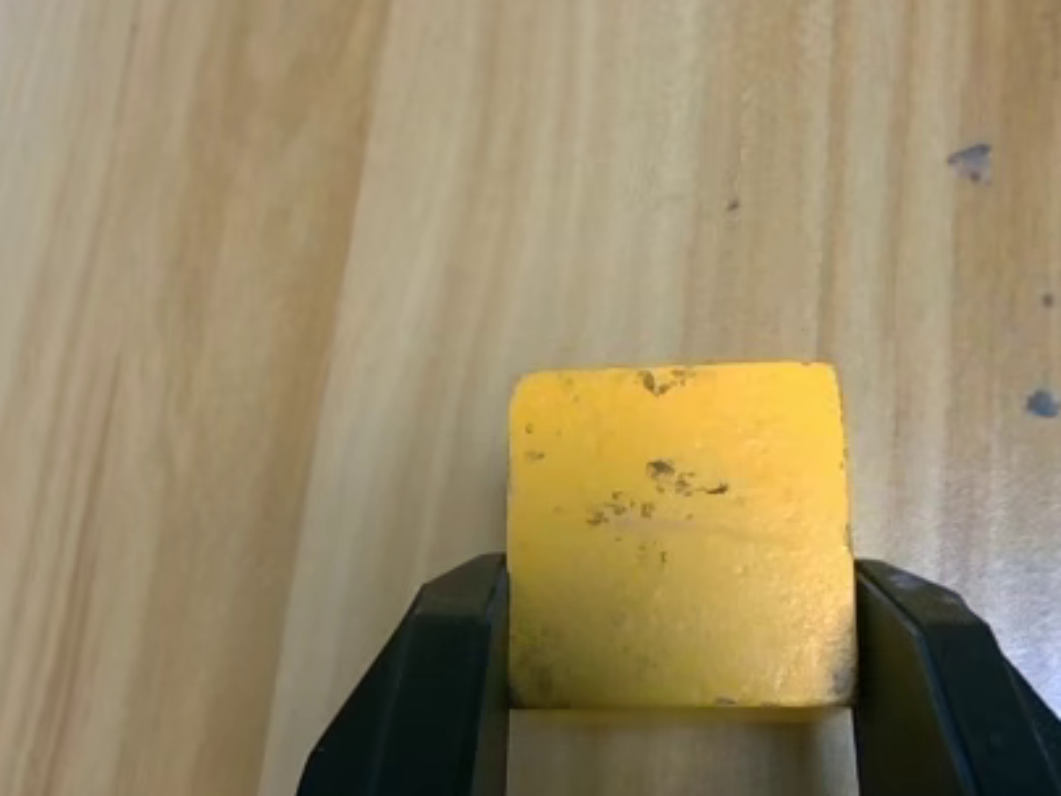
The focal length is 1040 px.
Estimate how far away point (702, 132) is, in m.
0.174
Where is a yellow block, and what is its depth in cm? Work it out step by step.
Pixel: (678, 503)
Opposite edges: (507, 541), (846, 534)
Size in the image = √((846 - 507)² + (541 - 534)²) = 339 px
Real size ≈ 3.7 cm
Distance = focal length · real size / size in the image = 1040 · 3.7 / 339 = 11.4 cm
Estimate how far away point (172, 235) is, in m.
0.185
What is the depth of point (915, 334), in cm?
15.8
